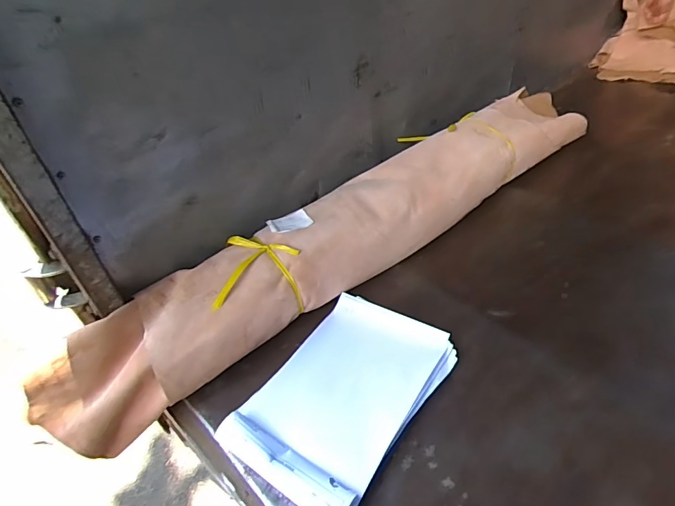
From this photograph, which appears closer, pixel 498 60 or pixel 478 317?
pixel 478 317

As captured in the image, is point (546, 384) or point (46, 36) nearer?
point (46, 36)

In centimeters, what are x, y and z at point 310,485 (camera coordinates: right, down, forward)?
(-3.2, 27.8, 52.4)

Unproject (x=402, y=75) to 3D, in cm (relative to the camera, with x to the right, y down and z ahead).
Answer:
(14.2, -38.3, 92.7)

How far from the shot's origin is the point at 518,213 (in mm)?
930

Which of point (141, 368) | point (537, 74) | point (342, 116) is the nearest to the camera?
point (141, 368)

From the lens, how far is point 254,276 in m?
0.701

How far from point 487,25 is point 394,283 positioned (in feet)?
2.361

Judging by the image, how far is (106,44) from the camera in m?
0.576

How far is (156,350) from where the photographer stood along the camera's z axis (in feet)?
2.054

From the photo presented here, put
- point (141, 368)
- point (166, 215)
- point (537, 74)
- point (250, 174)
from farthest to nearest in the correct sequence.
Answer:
point (537, 74), point (250, 174), point (166, 215), point (141, 368)

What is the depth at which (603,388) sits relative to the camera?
24.01 inches

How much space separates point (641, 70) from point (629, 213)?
0.861m

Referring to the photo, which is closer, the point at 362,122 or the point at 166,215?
the point at 166,215

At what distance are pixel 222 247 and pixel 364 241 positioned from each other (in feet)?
0.825

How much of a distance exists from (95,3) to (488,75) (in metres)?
0.932

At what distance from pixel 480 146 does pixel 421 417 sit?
1.917 ft

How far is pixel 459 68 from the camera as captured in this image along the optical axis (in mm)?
1048

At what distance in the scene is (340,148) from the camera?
0.892 meters

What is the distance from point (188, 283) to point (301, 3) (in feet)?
1.587

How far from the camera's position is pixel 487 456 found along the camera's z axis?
0.556 m

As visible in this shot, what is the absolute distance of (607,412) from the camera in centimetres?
58.1

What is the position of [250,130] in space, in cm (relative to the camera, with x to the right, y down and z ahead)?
(-14.3, -20.6, 74.0)
